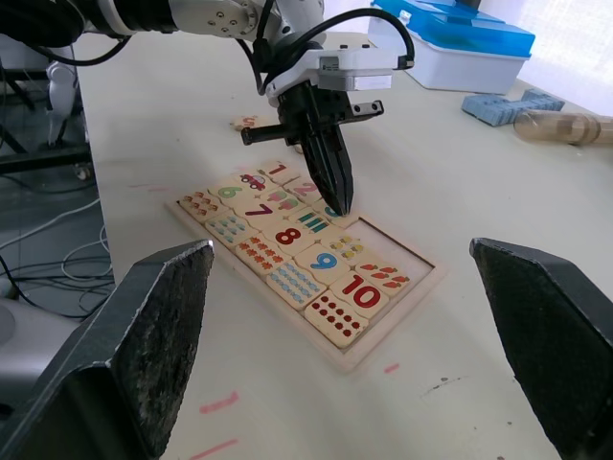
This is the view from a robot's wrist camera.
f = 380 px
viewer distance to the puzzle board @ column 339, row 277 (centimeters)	26.6
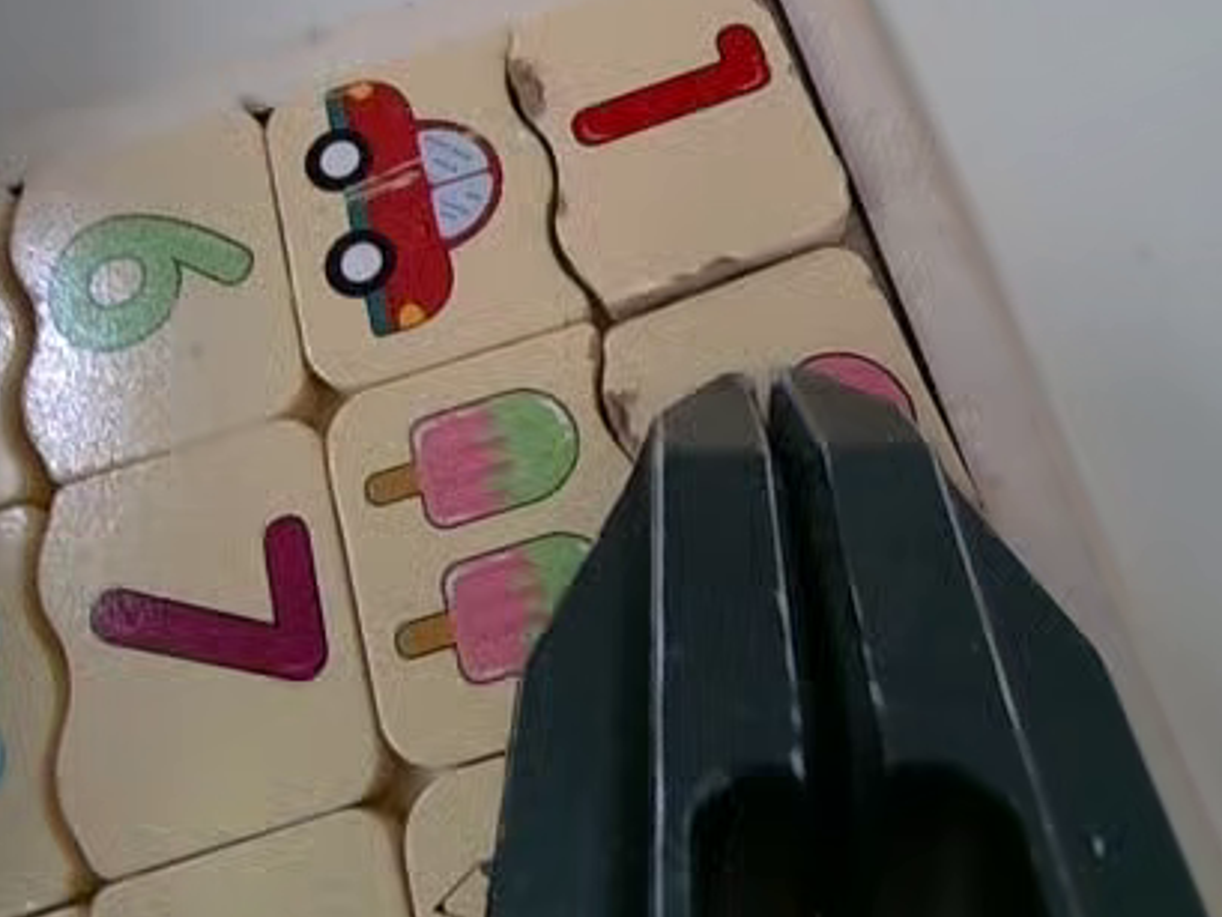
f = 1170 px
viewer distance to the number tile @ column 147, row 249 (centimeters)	12.0
